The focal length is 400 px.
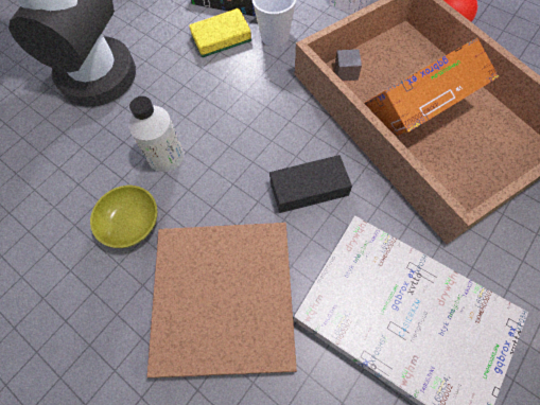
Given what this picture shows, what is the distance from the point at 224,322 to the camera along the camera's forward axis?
1.715ft

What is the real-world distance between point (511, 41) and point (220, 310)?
27.42 inches

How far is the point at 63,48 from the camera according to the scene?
22.76 inches

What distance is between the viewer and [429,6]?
69.7 cm

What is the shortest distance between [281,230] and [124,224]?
237 mm

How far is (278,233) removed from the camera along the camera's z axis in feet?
1.870

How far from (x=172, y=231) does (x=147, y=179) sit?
0.115m

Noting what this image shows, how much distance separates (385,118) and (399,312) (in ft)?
0.889

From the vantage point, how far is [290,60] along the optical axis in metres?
0.732

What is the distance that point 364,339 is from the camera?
0.502 m

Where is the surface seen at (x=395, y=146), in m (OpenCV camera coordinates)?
(0.174, -0.078, 0.565)

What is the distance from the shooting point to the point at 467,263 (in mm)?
573

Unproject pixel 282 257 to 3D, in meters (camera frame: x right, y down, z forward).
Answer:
(0.017, 0.074, 0.556)

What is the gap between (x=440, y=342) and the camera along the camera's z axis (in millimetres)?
498

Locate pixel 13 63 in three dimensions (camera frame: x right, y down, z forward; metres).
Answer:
(-0.491, -0.266, 0.749)

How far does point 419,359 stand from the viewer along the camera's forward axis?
491 millimetres

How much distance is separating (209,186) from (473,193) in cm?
39.9
